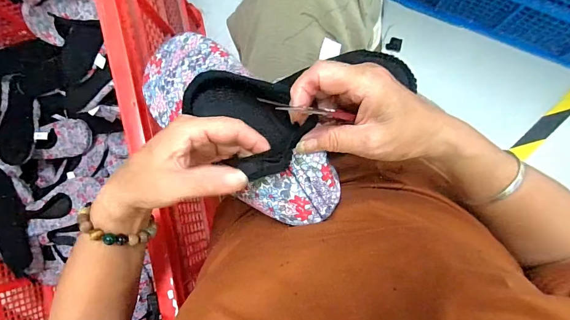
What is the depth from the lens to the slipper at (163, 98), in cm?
33.3
